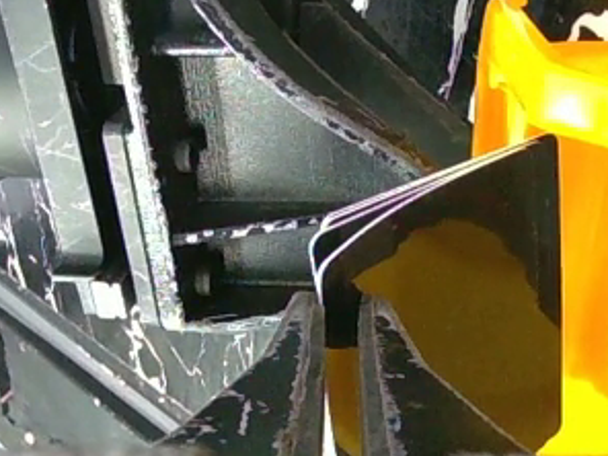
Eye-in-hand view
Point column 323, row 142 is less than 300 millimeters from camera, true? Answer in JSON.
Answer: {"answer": true}
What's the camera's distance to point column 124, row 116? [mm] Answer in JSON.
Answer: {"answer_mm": 163}
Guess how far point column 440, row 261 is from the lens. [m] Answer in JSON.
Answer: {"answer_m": 0.148}
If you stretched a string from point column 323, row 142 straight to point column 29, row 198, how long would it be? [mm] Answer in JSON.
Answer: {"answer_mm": 312}
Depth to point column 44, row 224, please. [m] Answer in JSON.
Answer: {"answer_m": 0.439}
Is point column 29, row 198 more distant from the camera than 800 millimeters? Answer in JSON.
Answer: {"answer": false}
